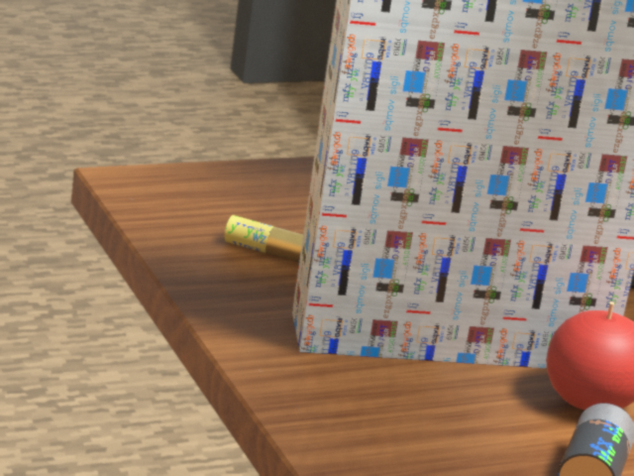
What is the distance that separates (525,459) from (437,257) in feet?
0.447

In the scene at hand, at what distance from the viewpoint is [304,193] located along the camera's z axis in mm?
1424

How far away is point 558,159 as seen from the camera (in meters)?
1.171

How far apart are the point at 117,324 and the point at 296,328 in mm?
1785

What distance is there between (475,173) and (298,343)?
0.153 m

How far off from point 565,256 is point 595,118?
0.294 ft

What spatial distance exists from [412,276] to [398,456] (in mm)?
127

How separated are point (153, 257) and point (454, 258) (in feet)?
0.712

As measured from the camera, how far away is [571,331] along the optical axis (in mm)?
1173

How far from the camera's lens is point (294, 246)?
1313mm

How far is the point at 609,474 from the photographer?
1.083 m

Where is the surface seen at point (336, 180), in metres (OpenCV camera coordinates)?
(0.011, -0.033, 1.163)

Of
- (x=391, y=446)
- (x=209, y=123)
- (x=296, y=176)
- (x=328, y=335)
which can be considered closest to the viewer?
(x=391, y=446)

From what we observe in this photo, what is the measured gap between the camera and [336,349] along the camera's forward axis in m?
1.212

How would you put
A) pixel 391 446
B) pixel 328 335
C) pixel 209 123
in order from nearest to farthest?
pixel 391 446 < pixel 328 335 < pixel 209 123

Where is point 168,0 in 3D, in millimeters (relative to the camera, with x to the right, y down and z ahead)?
(-321, -514, 4344)

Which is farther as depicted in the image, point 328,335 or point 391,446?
point 328,335

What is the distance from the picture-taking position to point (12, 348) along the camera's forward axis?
288.5cm

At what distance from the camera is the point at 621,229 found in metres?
1.196

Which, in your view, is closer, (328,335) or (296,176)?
(328,335)

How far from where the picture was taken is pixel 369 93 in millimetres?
1141

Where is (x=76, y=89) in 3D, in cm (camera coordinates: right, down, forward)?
(-45.7, -28.2, 381.0)

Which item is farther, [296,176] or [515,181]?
[296,176]
